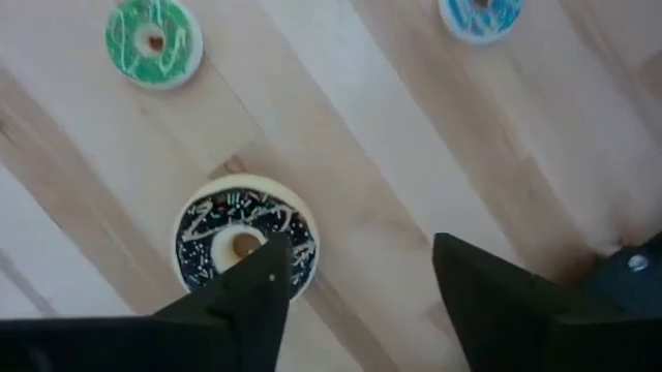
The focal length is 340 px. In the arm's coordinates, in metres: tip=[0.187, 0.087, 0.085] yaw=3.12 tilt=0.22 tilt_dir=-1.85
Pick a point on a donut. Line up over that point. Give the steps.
Donut: pixel (152, 27)
Spot straight below the gripper: (340, 194)
Error right in the image: about -0.101 m
Error up in the image: about 0.094 m
Image right, in the arm's axes = (cos(yaw), sin(yaw)) = (cos(3.12), sin(3.12)) = (-1.000, 0.022)
Image up, in the arm's axes = (-sin(yaw), cos(yaw)) = (-0.022, -1.000)
Move = error right * image right + error up * image up = -0.101 * (-1.000, 0.022) + 0.094 * (-0.022, -1.000) = (0.099, -0.096) m
New position = tip + move = (0.187, 0.087) + (0.099, -0.096) = (0.286, -0.009) m
Length of the move = sqrt(0.099^2 + (-0.096)^2) = 0.138 m
Lined up to begin with (within 0.02 m)? 0.138 >= 0.02, so no
